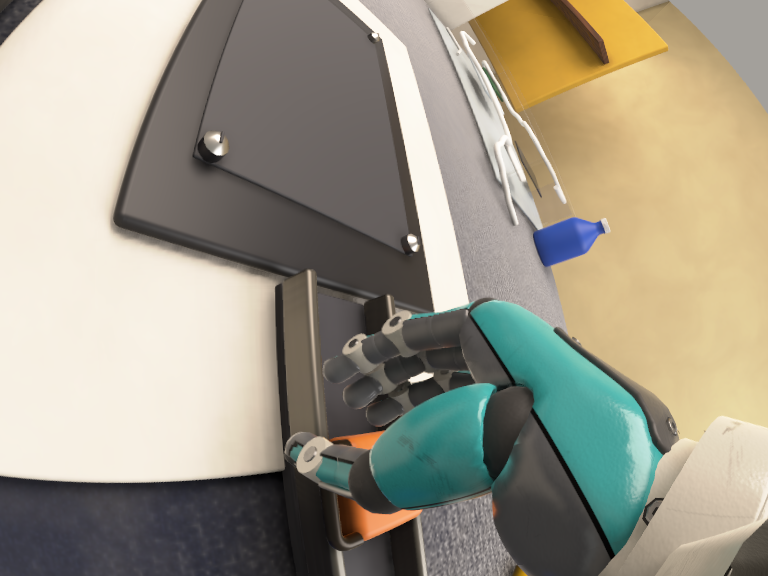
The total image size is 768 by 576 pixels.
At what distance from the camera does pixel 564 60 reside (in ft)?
4.463

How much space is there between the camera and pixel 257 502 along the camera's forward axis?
0.154m

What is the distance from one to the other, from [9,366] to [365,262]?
22.0 cm

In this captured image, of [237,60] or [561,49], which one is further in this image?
[561,49]

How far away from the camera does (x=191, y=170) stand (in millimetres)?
161

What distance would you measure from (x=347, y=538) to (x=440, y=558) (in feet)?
0.583

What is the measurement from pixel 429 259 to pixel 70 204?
0.306m

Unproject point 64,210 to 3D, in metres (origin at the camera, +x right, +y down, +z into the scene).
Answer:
(-0.133, -0.032, 0.110)

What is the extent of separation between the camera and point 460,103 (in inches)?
32.00

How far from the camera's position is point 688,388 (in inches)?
53.63

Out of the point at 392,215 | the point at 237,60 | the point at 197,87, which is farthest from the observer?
the point at 392,215

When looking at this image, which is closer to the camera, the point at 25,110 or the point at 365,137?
the point at 25,110

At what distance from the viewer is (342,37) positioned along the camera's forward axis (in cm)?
34.7

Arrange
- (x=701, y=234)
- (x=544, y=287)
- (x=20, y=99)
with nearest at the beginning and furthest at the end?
(x=20, y=99), (x=544, y=287), (x=701, y=234)

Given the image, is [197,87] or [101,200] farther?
[197,87]

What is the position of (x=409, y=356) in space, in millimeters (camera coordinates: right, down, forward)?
(8, 21, 111)

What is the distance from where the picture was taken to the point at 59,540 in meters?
0.075

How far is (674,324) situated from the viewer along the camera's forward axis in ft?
4.856

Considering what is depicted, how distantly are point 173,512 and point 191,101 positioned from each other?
20.9 centimetres

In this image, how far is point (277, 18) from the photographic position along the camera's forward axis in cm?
25.6

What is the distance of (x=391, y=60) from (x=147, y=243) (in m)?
0.488

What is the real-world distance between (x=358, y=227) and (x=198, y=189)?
12.2cm

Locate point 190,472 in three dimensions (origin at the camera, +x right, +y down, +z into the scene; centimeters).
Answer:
(-8.1, 7.7, 12.6)
